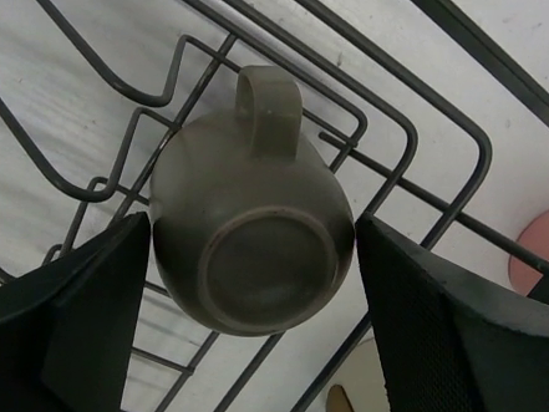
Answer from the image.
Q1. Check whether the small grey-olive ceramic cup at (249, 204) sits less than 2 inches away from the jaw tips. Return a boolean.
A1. True

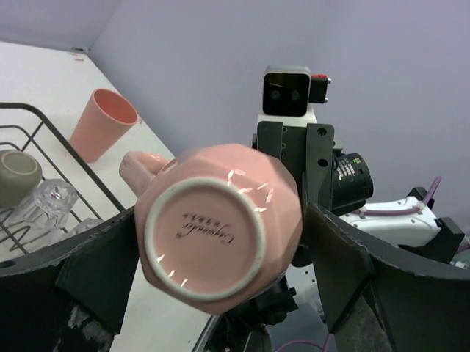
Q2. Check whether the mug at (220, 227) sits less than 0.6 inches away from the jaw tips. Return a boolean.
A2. False

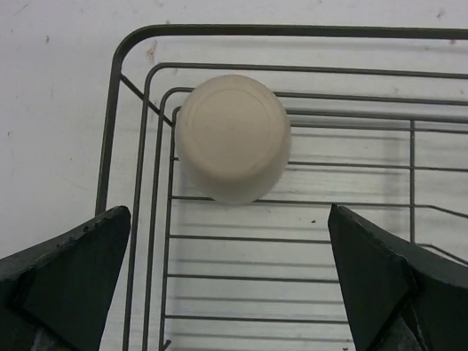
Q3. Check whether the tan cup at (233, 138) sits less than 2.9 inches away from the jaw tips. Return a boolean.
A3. True

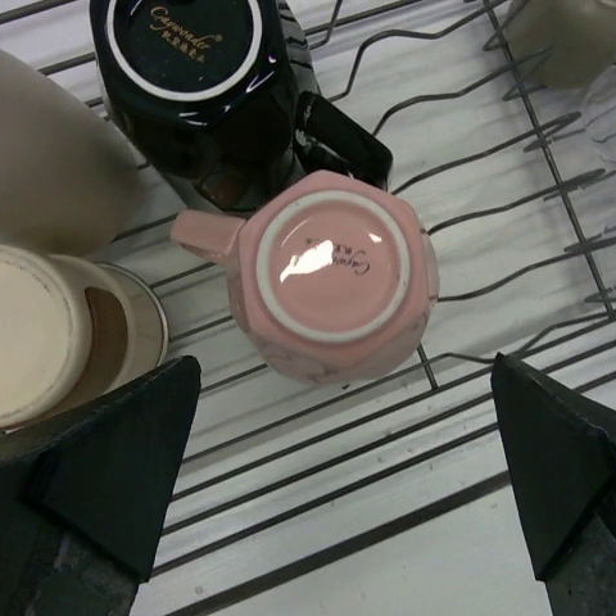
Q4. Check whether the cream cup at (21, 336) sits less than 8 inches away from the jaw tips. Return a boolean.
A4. True

